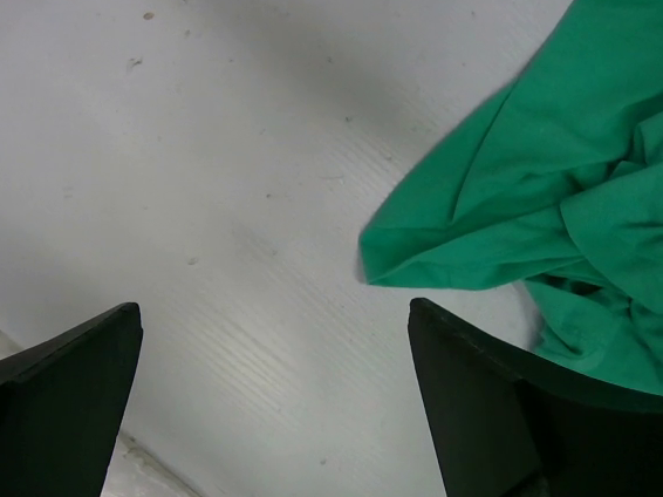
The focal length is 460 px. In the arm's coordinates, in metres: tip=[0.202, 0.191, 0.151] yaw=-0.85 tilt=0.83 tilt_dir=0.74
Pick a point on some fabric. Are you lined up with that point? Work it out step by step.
Fabric: at (541, 191)
Spot straight below the gripper: (287, 272)
Gap right in the image ≈ 0.144 m
Gap up in the image ≈ 0.045 m
Image right, in the arm's axes = (cos(yaw), sin(yaw)) = (cos(-0.85), sin(-0.85)) = (0.660, -0.751)
Image up, in the arm's axes = (-sin(yaw), cos(yaw)) = (0.751, 0.660)
Move = gap right × image right + gap up × image up = 0.144 × (0.660, -0.751) + 0.045 × (0.751, 0.660) = (0.129, -0.078) m
New position = tip + move = (0.202, 0.191) + (0.129, -0.078) = (0.331, 0.113) m
Distance to move = √(0.129² + (-0.078)²) = 0.151 m
Lined up (within 0.02 m)? 0.151 ≥ 0.02, so no
